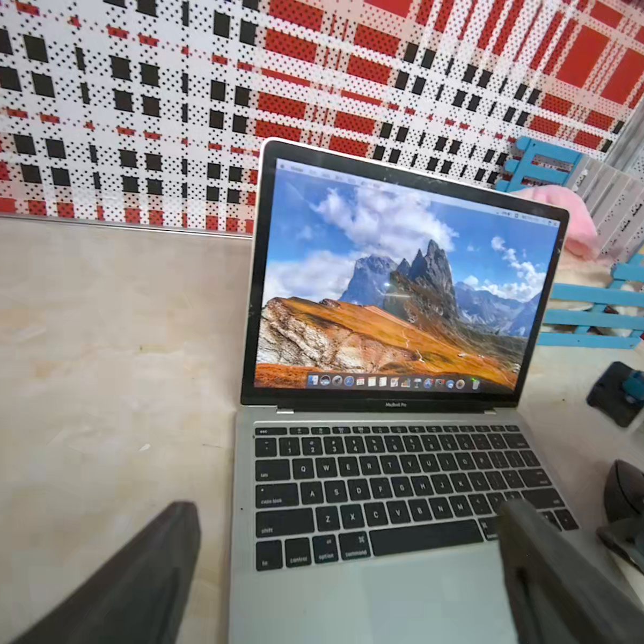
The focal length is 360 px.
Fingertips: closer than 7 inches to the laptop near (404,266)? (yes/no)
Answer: no
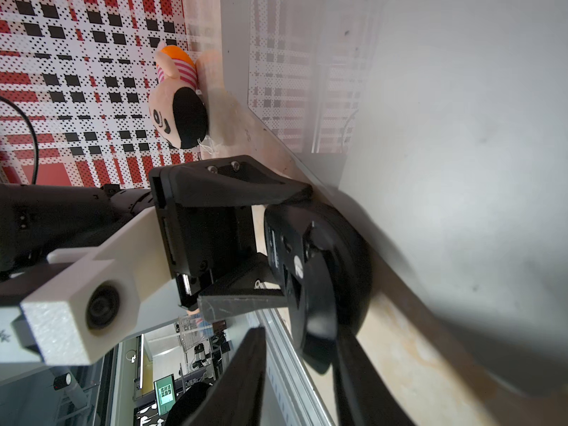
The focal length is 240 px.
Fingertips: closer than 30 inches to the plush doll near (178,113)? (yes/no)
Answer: yes
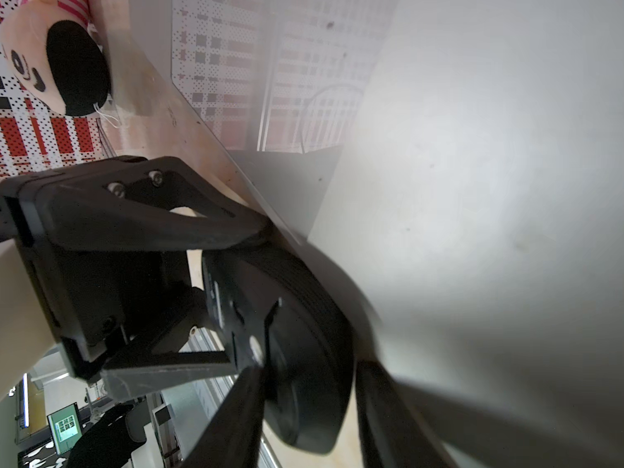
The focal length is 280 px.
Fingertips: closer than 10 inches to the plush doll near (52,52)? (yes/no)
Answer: no
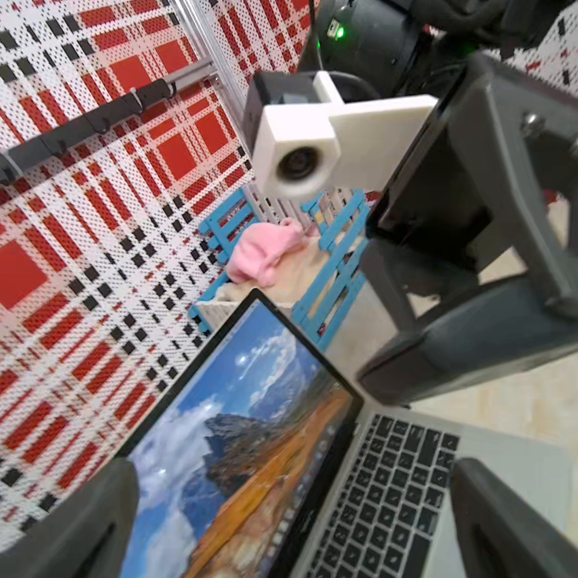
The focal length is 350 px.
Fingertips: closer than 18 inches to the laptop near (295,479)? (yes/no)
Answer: yes
